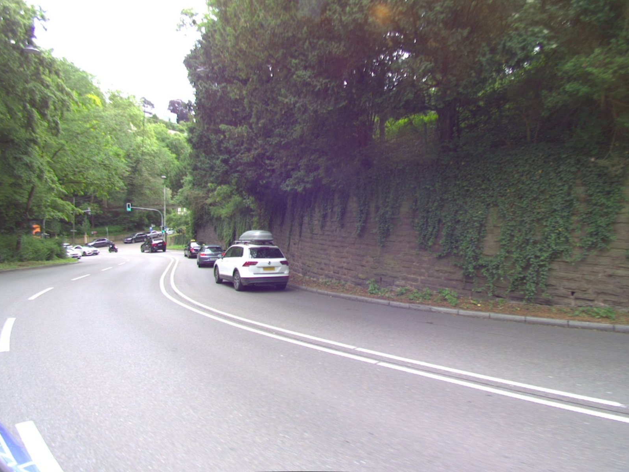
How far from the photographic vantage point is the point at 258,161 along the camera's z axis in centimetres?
1571

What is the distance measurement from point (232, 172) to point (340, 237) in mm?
5869

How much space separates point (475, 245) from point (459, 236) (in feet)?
1.57

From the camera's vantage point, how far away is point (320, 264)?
47.6 feet

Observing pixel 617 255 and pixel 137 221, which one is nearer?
pixel 617 255

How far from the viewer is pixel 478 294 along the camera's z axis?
376 inches

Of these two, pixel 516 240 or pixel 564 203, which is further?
pixel 516 240

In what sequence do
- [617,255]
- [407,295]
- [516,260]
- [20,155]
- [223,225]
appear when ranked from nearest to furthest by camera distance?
[617,255] → [516,260] → [407,295] → [20,155] → [223,225]

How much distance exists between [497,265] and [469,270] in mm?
650

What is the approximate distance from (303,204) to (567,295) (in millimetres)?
10095

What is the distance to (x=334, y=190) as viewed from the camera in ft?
46.3

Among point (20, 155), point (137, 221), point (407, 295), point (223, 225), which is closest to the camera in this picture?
point (407, 295)

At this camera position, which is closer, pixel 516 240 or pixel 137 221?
pixel 516 240

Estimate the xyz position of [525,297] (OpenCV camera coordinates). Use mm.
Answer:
(4664, 1325, 8807)

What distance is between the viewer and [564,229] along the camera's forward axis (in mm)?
8348

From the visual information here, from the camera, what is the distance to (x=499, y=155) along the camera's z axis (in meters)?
9.40

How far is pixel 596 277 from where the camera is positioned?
7.98 meters

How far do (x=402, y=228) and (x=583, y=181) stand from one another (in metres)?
4.42

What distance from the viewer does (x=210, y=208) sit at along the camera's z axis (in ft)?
150

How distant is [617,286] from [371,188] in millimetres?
6586

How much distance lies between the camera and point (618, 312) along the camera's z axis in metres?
7.54

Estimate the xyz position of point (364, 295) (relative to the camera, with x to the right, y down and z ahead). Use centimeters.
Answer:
(146, 170, 1153)

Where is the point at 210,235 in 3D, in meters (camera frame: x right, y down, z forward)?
(-12.45, -0.09, 46.53)
